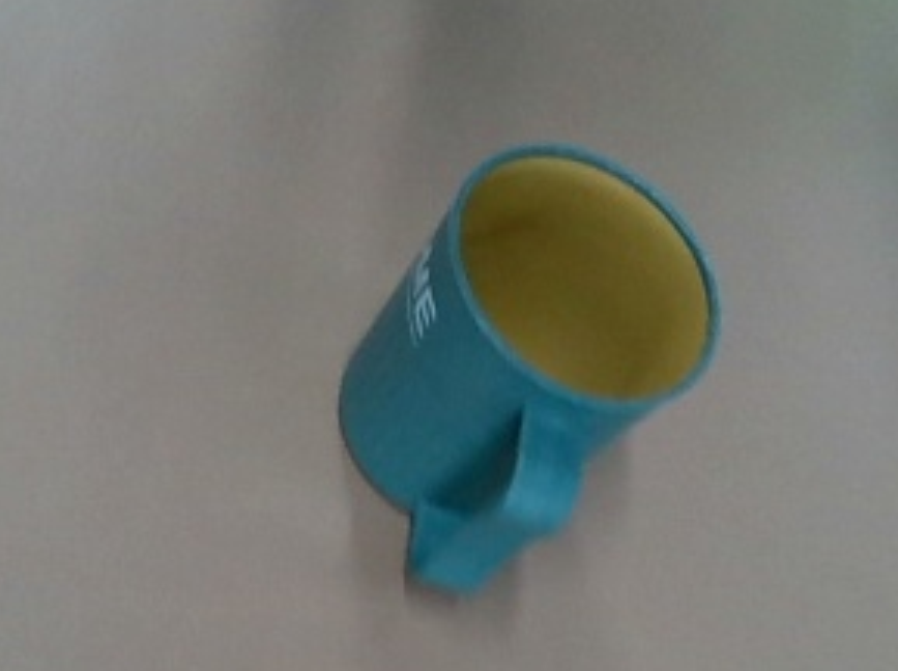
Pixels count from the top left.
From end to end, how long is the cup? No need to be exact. It comes to about 0.12 meters.
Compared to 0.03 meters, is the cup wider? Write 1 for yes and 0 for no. 1
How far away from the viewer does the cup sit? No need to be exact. It's roughly 0.36 meters from the lens.
